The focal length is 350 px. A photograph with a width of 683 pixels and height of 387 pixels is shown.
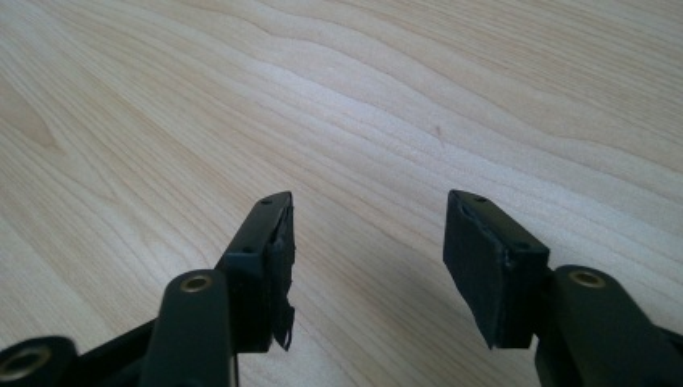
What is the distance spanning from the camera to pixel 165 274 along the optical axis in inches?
5.53

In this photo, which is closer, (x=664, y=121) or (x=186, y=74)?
(x=664, y=121)

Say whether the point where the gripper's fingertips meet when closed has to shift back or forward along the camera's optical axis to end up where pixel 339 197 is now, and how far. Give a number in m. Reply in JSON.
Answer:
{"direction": "forward", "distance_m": 0.027}

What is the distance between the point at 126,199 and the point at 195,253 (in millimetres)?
45

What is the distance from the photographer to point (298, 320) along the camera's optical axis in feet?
0.418

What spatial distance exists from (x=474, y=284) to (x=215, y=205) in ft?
0.353

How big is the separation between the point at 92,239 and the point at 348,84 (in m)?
0.131

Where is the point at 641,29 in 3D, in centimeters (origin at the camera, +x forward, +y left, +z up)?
(14.2, -12.3, 6.7)

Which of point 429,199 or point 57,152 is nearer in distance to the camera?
point 429,199

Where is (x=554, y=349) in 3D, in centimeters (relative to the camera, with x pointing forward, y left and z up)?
(6.2, -3.8, -2.8)

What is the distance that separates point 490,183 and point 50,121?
0.694 feet

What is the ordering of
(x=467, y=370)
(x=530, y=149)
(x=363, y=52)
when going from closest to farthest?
(x=467, y=370) → (x=530, y=149) → (x=363, y=52)

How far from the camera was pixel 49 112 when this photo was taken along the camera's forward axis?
17.9 cm

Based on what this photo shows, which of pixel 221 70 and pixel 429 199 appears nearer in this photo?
pixel 429 199

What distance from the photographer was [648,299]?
0.114 metres

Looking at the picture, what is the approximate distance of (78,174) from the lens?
163 mm

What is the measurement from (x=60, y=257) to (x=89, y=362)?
0.411ft

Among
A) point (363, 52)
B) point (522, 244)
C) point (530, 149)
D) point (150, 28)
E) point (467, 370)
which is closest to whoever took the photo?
point (522, 244)

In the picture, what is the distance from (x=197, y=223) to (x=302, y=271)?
0.050 meters

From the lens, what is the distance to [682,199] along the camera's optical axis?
121 millimetres

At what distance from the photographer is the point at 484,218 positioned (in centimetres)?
8.0

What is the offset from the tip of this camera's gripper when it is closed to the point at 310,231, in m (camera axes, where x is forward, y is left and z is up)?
(0.025, 0.021, -0.008)

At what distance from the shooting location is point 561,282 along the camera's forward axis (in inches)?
2.58

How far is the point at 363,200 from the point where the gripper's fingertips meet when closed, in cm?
2.6

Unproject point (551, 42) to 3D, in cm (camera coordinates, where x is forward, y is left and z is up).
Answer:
(14.7, -8.9, 6.4)

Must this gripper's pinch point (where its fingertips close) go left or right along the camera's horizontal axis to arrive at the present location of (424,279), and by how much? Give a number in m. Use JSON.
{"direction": "right", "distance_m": 0.021}

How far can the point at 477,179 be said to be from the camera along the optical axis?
0.134m
